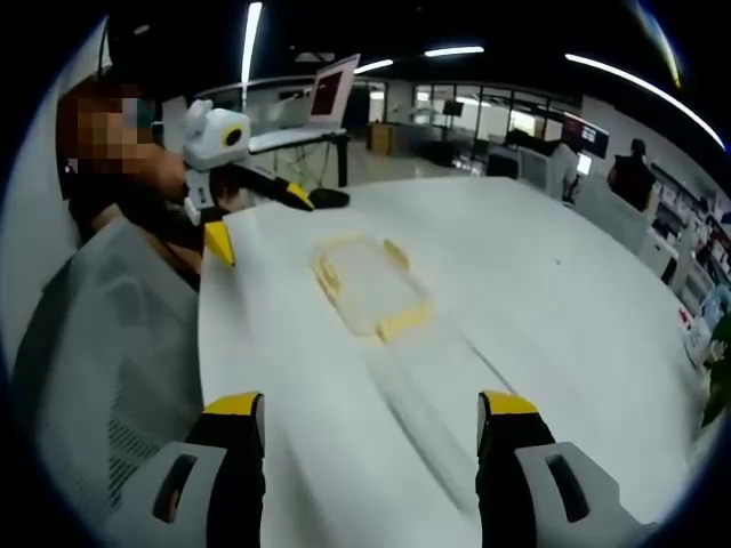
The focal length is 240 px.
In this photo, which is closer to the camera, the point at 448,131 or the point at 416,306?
the point at 416,306

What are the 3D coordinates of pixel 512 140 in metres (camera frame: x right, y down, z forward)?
(2.617, -2.561, 3.326)

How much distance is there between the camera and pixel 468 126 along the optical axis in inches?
151.18

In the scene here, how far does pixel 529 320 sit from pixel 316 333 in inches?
10.35

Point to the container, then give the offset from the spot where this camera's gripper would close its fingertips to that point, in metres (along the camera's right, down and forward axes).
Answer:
(368,288), offset (-0.013, -0.045, 0.174)

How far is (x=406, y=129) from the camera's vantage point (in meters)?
3.82

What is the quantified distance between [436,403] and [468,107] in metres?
5.39

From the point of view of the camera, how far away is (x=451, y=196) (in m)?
0.60

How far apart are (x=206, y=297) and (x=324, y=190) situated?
1.161ft

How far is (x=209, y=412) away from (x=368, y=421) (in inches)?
5.35

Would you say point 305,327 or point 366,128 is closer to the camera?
point 305,327

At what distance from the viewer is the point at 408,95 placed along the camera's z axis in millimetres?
3995

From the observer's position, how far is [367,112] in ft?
13.62

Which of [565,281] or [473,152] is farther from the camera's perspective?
[473,152]

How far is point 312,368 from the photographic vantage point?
8.37 inches

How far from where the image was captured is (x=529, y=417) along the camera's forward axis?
6.5 centimetres

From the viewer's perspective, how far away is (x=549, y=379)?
19.3cm

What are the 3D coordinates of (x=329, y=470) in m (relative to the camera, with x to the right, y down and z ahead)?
(-0.030, 0.144, 0.139)
